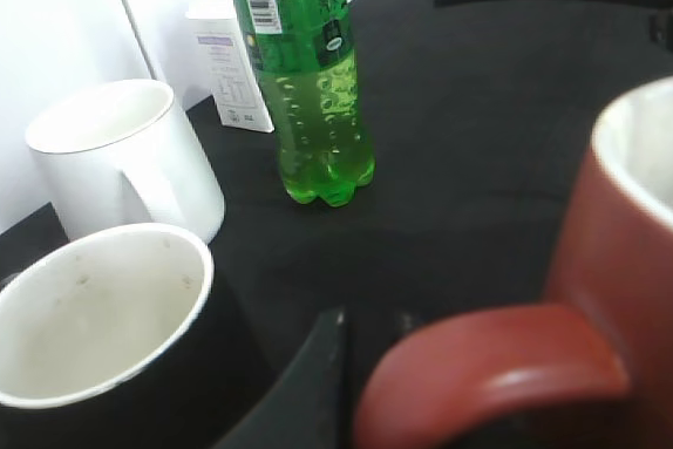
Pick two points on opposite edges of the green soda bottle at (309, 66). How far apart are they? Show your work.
Real size ≈ 5.6 cm
Endpoints: (254, 76), (355, 58)
Size in the image = √((355 − 254)² + (76 − 58)²) = 103 px
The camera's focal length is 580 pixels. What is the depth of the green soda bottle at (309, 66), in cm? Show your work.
Distance = focal length × real size / size in the image = 580 × 5.6 / 103 = 31.5 cm
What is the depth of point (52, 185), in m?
0.31
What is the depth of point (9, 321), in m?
0.20
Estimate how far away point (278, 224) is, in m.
0.35
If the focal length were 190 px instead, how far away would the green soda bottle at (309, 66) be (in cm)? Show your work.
Distance = focal length × real size / size in the image = 190 × 5.6 / 103 = 10.3 cm
